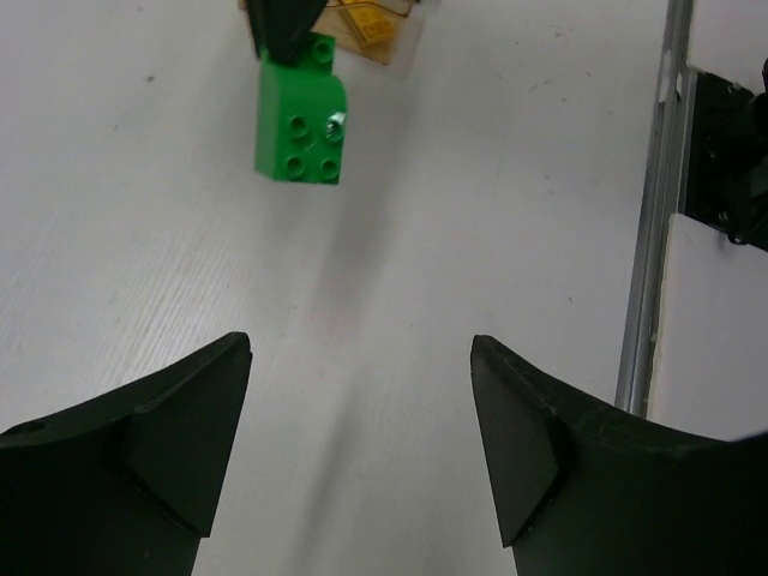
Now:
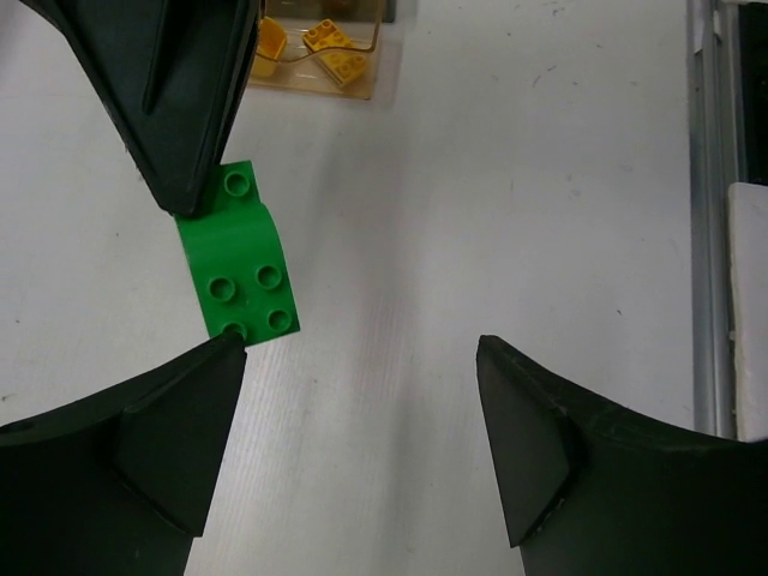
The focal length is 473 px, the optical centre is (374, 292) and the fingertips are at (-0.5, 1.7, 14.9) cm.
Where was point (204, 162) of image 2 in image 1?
[308, 22]
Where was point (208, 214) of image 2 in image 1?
[297, 67]
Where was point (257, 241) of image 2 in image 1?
[332, 97]
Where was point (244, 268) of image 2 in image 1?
[318, 116]
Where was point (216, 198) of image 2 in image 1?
[303, 59]
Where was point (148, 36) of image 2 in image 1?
out of view
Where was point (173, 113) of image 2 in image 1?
out of view
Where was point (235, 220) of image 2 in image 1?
[317, 77]
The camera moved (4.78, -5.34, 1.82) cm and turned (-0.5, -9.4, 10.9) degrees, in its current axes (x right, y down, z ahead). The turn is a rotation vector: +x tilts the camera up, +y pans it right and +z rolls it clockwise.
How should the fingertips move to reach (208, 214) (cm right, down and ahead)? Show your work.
In image 1: (297, 67)
Lens distortion: small
With the camera's turn undone = (297, 67) rotated by (0.5, 9.4, -10.9) degrees = (334, 78)
Parallax in y = 78 - 214 = -136 px
Pixels from centre = 78 - 292 = -214 px
Depth = (focal length * move down - pixels from centre * move ahead) / parallax = (473 * (-5.34) - (-214) * 1.82) / (-136) = (-2525.82 - (-389.48)) / (-136) = -2136.34 / (-136) = 15.7 cm
Right of the camera = (x - centre x) * depth / focal length = (208 - 374) * 15.7 / 473 = -5.5 cm
Down from the camera = (y - centre y) * depth / focal length = (214 - 292) * 15.7 / 473 = -2.6 cm
Offset = (right, down, depth) - fingertips = (-5.5, -2.6, 15.7) - (-0.5, 1.7, 14.9) = (-5.0, -4.3, 0.8) cm
Would closing now pinch that exact spot? no
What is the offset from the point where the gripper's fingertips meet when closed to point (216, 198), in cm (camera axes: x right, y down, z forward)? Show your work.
In image 1: (303, 59)
Lens distortion: small
With the camera's turn undone = (303, 59) rotated by (0.5, 9.4, -10.9) degrees = (338, 68)
Parallax in y = 68 - 198 = -130 px
Pixels from centre = 68 - 292 = -224 px
Depth = (focal length * move down - pixels from centre * move ahead) / parallax = (473 * (-5.34) - (-224) * 1.82) / (-130) = (-2525.82 - (-407.68)) / (-130) = -2118.14 / (-130) = 16.3 cm
Right of the camera = (x - centre x) * depth / focal length = (216 - 374) * 16.3 / 473 = -5.4 cm
Down from the camera = (y - centre y) * depth / focal length = (198 - 292) * 16.3 / 473 = -3.2 cm
Offset = (right, down, depth) - fingertips = (-5.4, -3.2, 16.3) - (-0.5, 1.7, 14.9) = (-4.9, -4.9, 1.4) cm
Would closing now pinch that exact spot? no
